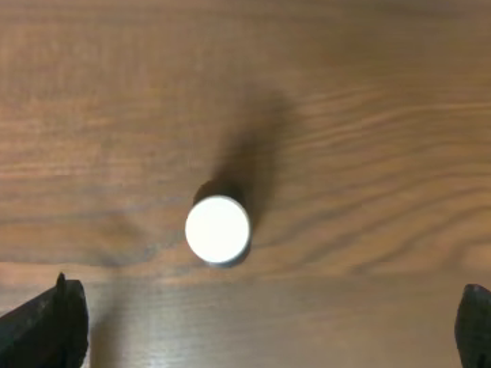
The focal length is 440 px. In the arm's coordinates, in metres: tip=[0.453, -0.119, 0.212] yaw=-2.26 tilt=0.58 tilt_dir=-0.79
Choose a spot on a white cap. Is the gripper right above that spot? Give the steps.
White cap: pixel (218, 220)
Where the gripper would land: (251, 251)
Offset right in the image ≈ -0.018 m
Offset up in the image ≈ 0.022 m
Image right, in the arm's axes = (cos(yaw), sin(yaw)) = (cos(-2.26), sin(-2.26)) = (-0.636, -0.772)
Image up, in the arm's axes = (-sin(yaw), cos(yaw)) = (0.772, -0.636)
Move = offset right * image right + offset up * image up = -0.018 * (-0.636, -0.772) + 0.022 * (0.772, -0.636) = (0.028, 0.000) m
Target = tip + move = (0.453, -0.119) + (0.028, 0.000) = (0.481, -0.119) m
Length of the move = sqrt(0.028^2 + 0.000^2) = 0.028 m
Lined up (within 0.02 m)? 0.028 >= 0.02, so no
